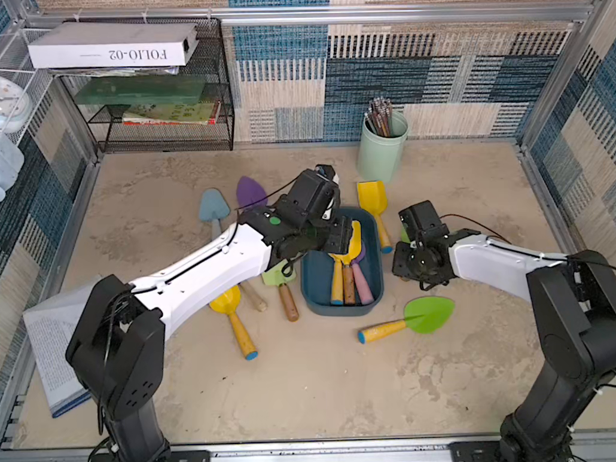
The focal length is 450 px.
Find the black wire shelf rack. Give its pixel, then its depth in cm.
(189, 108), 104.3 cm
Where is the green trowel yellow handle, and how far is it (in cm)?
(424, 315), 92.4 cm
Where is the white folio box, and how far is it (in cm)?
(108, 49), 80.2 cm
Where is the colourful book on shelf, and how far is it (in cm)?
(192, 113), 102.5 cm
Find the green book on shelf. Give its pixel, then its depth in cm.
(96, 91), 101.1 cm
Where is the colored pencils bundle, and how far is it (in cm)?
(379, 113), 105.4 cm
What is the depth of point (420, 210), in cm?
79.5
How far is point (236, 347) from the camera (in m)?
0.884
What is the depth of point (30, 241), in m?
0.979
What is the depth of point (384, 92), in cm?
115.2
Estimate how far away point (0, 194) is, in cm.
67.8
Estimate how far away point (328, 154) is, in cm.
121.4
